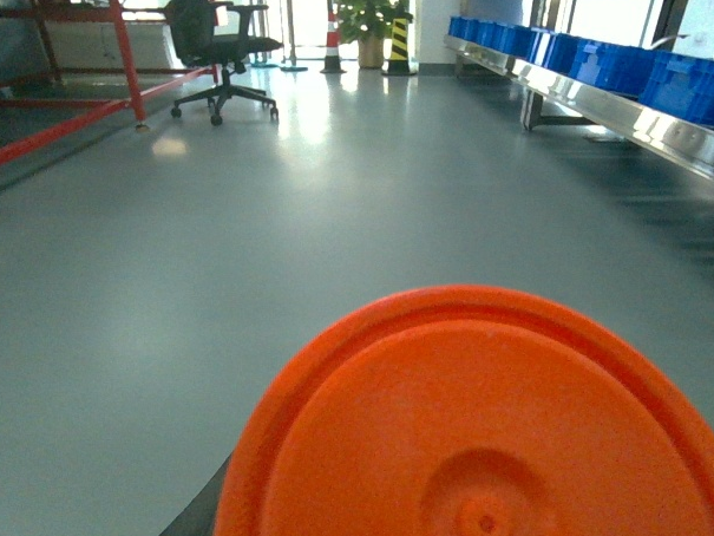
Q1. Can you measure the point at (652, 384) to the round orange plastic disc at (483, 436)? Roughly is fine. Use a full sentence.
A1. As the crow flies, the point at (652, 384) to the round orange plastic disc at (483, 436) is 3 centimeters.

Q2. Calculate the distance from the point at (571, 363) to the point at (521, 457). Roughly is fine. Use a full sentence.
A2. The distance separating the point at (571, 363) and the point at (521, 457) is roughly 2 centimeters.

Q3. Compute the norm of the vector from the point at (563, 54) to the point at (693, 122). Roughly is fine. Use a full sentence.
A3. Taking depth into account, the point at (563, 54) and the point at (693, 122) are 91 centimeters apart.

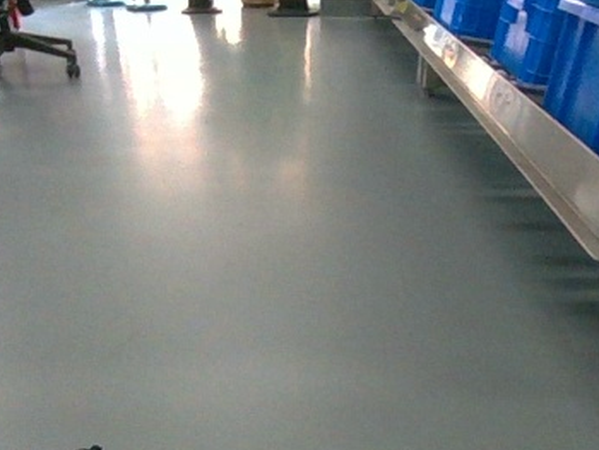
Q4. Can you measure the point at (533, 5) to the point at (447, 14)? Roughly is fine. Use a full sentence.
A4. As the crow flies, the point at (533, 5) to the point at (447, 14) is 54 centimeters.

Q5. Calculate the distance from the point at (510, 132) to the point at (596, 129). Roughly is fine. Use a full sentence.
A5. The distance separating the point at (510, 132) and the point at (596, 129) is roughly 26 centimeters.

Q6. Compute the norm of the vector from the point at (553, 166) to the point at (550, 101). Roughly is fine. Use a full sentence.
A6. Taking depth into account, the point at (553, 166) and the point at (550, 101) are 17 centimeters apart.

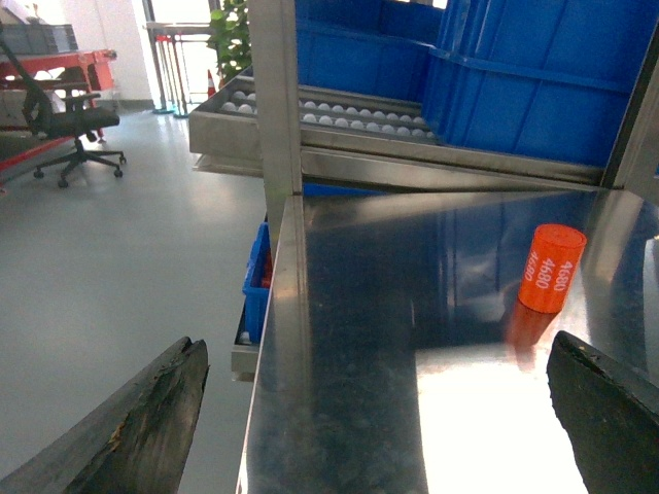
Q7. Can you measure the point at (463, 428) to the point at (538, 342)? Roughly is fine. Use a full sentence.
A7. As the crow flies, the point at (463, 428) to the point at (538, 342) is 14 centimeters.

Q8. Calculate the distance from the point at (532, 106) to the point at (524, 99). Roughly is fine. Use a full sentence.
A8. The distance separating the point at (532, 106) and the point at (524, 99) is roughly 2 centimeters.

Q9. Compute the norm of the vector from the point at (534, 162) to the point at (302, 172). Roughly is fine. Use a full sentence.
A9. Taking depth into account, the point at (534, 162) and the point at (302, 172) are 43 centimeters apart.

